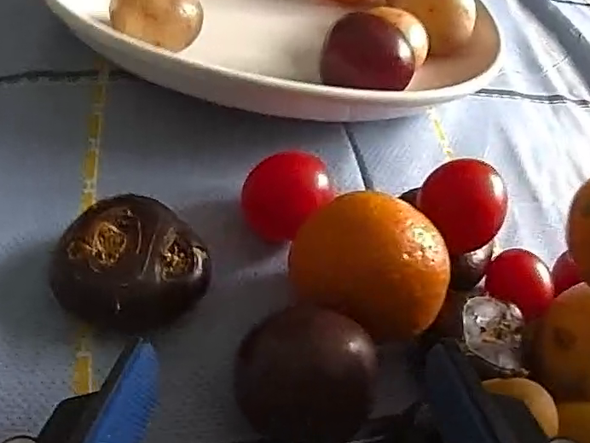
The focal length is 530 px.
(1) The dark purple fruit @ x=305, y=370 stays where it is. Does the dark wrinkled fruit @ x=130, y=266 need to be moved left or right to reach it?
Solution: right
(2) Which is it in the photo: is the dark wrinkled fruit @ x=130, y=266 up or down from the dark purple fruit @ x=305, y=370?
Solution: up
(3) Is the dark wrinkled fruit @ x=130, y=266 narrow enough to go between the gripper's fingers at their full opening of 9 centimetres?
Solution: yes
